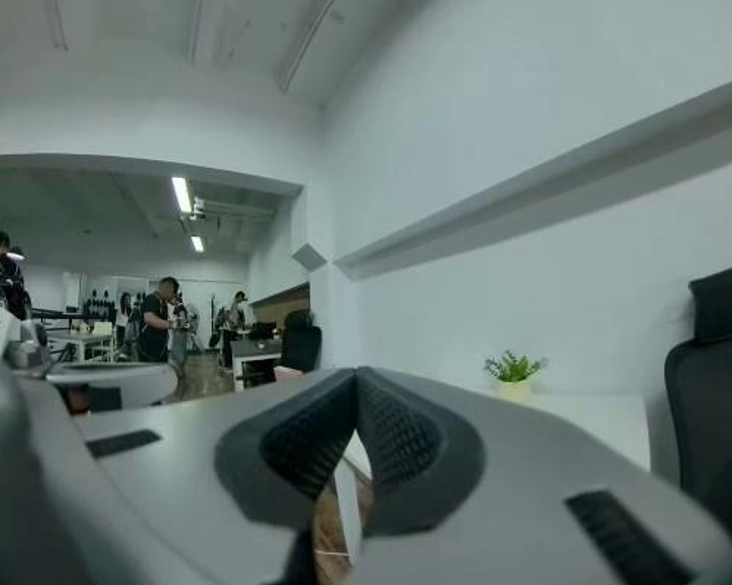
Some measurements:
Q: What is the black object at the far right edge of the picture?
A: An office chair
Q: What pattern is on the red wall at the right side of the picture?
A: The wall is plain white, not red.
Q: whats closer to the camera point column 382, row 121 or point column 535, row 315
A: point column 535, row 315
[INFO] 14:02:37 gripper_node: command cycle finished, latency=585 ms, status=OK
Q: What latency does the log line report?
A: 585 ms
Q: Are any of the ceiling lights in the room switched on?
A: Yes, they are.
Q: How far does the camera sit from the plant at pixel column 515, row 365 in meters? Leave out the unit.
A: 0.682
